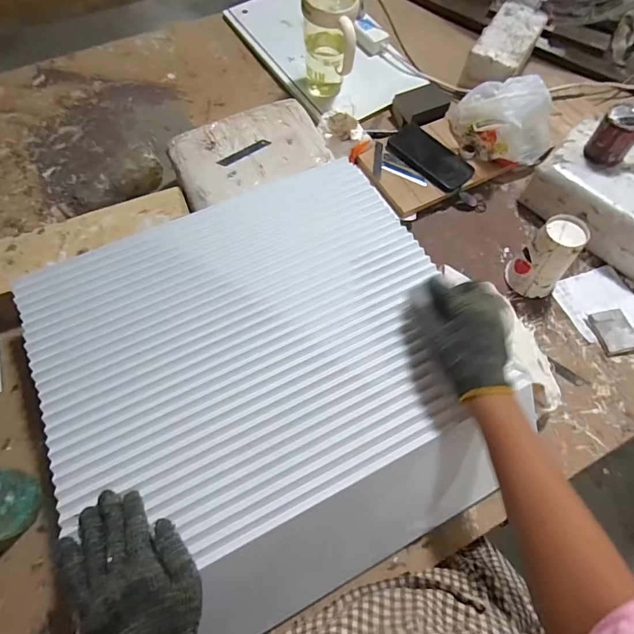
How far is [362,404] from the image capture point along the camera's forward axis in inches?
19.80

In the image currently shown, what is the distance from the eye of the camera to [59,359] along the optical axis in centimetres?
51.4

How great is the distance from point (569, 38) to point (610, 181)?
0.569m

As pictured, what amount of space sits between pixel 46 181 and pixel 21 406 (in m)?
0.448

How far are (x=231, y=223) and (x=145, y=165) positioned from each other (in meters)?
0.245

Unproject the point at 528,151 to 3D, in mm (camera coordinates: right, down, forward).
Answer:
(411, -322, 767)

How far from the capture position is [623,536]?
47.10 inches

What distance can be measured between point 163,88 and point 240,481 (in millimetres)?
860

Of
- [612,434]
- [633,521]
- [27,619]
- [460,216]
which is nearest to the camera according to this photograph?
[27,619]

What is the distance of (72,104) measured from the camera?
33.41 inches

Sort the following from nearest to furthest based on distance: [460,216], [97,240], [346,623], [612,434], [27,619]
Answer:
1. [346,623]
2. [27,619]
3. [612,434]
4. [97,240]
5. [460,216]

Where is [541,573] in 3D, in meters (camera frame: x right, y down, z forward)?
(0.202, 0.231, 0.356)

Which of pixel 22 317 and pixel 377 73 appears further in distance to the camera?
pixel 377 73

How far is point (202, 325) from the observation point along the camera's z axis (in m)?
0.569

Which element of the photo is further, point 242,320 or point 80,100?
point 80,100

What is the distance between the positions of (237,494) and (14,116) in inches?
35.72

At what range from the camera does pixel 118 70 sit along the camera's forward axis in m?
0.891

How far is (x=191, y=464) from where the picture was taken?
46.8 cm

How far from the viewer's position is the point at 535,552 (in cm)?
36.3

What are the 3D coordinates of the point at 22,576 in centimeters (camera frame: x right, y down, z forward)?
(-37.0, 32.7, 49.7)

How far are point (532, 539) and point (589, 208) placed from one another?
1.811 ft

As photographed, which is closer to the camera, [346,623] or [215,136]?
[346,623]

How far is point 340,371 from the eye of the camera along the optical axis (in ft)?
1.745
